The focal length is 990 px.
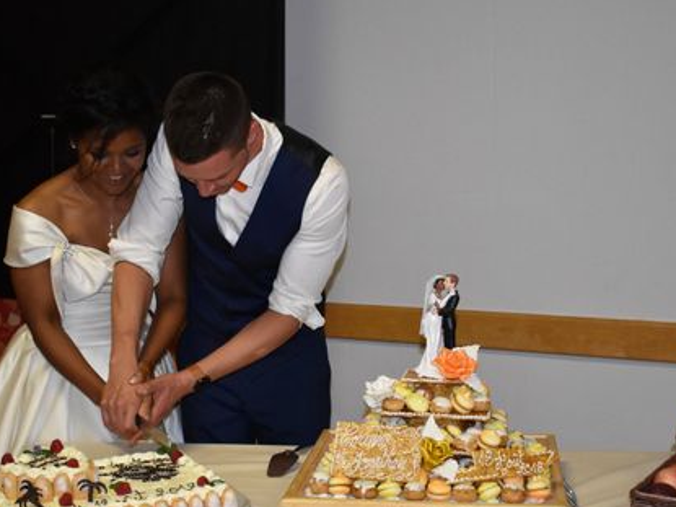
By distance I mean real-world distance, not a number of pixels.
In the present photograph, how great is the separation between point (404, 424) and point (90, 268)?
1.19 metres

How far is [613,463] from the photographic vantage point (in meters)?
2.10

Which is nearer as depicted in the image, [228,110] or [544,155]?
[228,110]

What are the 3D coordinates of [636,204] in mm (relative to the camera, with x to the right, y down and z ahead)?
(1016, -167, 3385)

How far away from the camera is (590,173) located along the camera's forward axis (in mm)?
3431

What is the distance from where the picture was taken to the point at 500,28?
138 inches

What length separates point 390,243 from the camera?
3779 millimetres

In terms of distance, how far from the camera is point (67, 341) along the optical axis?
270 centimetres

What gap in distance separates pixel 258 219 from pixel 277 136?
22 centimetres

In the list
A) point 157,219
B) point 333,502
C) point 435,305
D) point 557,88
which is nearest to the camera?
point 333,502

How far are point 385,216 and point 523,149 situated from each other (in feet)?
1.93

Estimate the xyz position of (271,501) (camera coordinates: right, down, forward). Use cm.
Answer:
(-13, 47, 189)

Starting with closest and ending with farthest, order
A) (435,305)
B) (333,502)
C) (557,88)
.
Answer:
(333,502) → (435,305) → (557,88)

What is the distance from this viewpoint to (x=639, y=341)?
3.42 meters

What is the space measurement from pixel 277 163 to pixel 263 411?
0.66 meters

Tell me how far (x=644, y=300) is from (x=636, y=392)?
1.08 ft

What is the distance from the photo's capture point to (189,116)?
7.09 ft

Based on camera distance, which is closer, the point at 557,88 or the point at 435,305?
the point at 435,305

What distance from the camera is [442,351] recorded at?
1.99 metres

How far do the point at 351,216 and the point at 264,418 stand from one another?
1349 mm

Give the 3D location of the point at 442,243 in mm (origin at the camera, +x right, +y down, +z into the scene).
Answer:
(388, -37, 3691)

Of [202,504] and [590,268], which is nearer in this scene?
[202,504]

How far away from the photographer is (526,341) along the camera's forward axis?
3.58m
